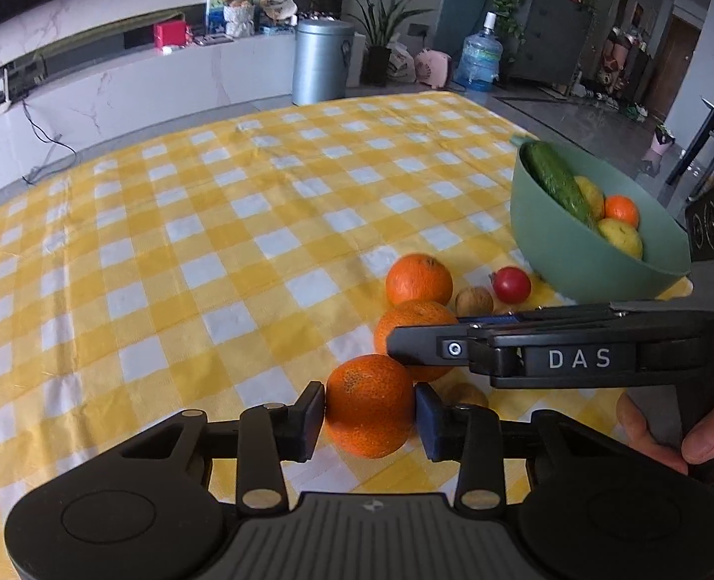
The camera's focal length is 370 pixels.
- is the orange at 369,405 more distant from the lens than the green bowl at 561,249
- no
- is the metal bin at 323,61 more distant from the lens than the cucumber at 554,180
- yes
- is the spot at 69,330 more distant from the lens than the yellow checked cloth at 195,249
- no
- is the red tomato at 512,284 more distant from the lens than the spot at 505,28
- no
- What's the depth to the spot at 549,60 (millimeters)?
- 2436 mm
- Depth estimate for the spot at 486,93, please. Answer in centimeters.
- 221.5 cm
